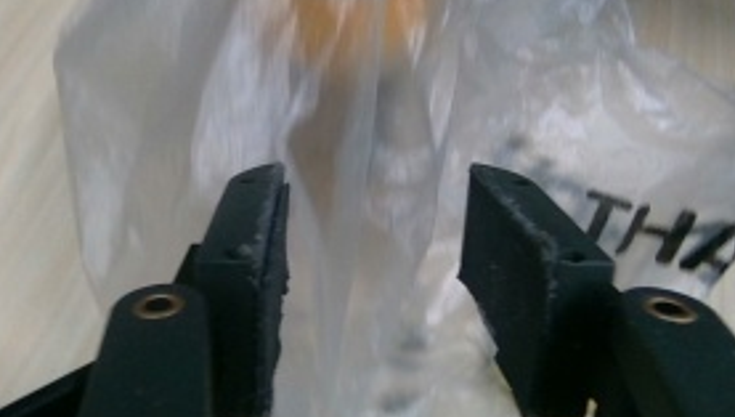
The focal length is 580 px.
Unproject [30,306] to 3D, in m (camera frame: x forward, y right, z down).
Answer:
(0.246, -0.149, 0.044)

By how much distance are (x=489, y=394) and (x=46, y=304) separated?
195 millimetres

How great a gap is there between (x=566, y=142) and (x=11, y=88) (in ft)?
0.94

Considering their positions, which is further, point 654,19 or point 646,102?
point 654,19

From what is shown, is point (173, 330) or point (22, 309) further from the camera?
point (22, 309)

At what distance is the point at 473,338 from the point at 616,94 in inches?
5.51

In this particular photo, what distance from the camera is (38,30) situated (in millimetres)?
309

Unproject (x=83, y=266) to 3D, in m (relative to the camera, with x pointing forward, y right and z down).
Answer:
(0.252, -0.128, 0.026)

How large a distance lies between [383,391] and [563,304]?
6.69 inches

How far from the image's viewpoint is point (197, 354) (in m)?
0.06

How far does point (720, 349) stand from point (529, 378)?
0.076 feet

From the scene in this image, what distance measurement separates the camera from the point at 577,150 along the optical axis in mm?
278

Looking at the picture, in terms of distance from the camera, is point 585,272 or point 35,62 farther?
point 35,62

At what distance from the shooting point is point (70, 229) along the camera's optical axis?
0.862 feet

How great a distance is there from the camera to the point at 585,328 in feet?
0.25

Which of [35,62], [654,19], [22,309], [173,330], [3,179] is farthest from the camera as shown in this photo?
[654,19]

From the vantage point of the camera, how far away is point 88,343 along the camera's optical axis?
9.57 inches

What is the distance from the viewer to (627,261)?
0.804 feet

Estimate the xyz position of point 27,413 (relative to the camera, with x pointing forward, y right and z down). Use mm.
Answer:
(61, -37, 22)

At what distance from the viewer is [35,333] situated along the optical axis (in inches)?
9.53

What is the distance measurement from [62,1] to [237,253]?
320 mm

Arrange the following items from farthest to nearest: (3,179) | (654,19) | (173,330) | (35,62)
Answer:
(654,19), (35,62), (3,179), (173,330)

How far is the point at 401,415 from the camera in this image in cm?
23.3
